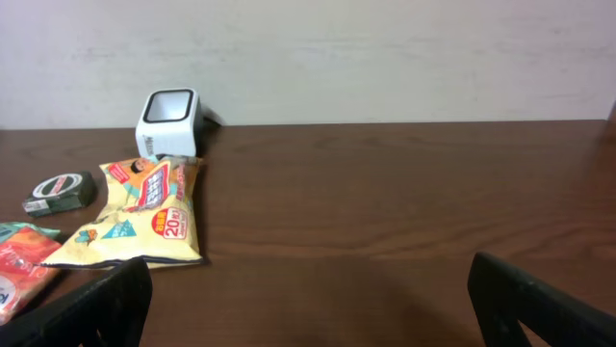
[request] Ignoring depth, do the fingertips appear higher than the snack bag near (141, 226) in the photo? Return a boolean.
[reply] False
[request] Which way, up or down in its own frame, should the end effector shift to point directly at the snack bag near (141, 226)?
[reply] Down
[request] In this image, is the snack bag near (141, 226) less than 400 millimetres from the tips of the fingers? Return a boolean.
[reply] True
